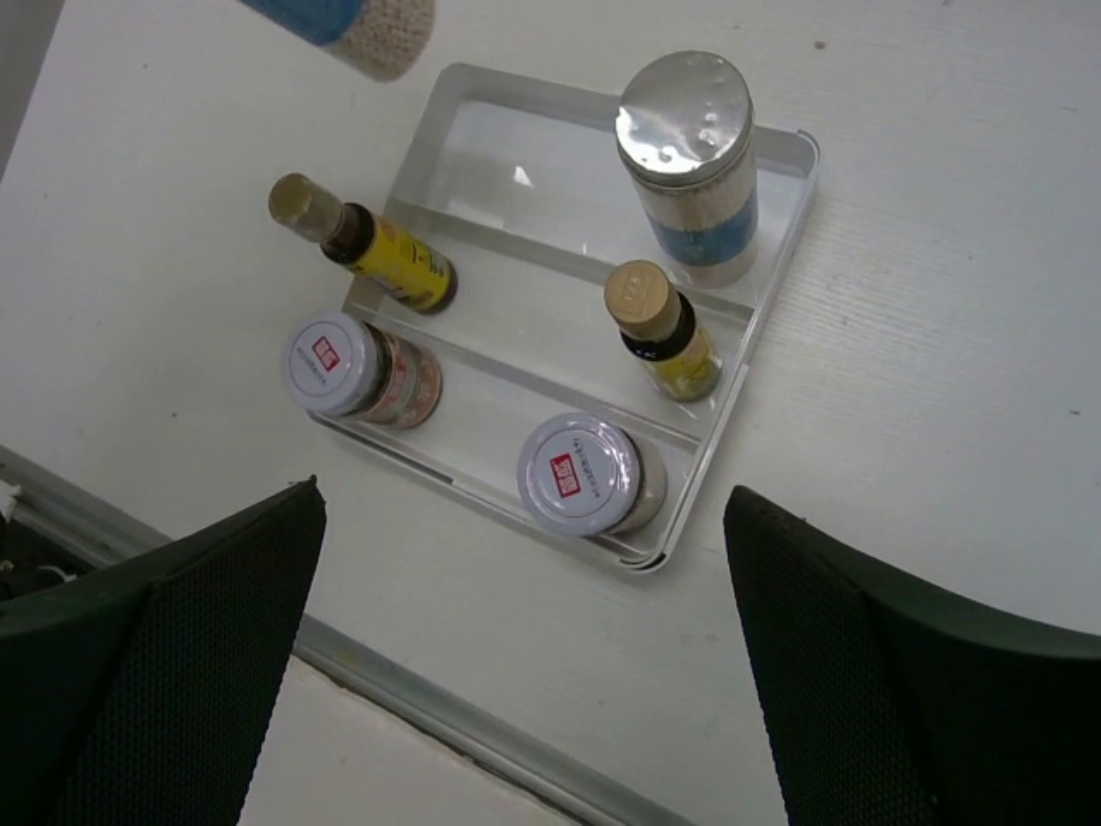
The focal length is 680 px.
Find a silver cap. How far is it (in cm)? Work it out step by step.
Position in the image: (685, 107)
Edges: (616, 119), (752, 119)
Size in the image = 752 - 616 = 136 px
Actual size ≈ 5.7 cm
Distance from the camera = focal length · actual size / size in the image = 680 · 5.7 / 136 = 28.5 cm
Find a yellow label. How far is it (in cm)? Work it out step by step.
Position in the image: (403, 265)
Edges: (387, 292), (420, 241)
Size in the image = √((420 - 387)² + (292 - 241)²) = 61 px
Actual size ≈ 3.8 cm
Distance from the camera = focal length · actual size / size in the image = 680 · 3.8 / 61 = 42.4 cm
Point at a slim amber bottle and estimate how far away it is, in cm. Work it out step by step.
Position in the image: (356, 240)
Edges: (347, 268), (378, 217)
Size in the image = √((378 - 347)² + (268 - 217)²) = 60 px
Actual size ≈ 3.5 cm
Distance from the camera = focal length · actual size / size in the image = 680 · 3.5 / 60 = 39.7 cm
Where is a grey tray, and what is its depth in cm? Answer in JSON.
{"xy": [513, 184], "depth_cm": 47.4}
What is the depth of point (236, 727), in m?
0.109
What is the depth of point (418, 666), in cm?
46.3
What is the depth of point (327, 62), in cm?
54.3
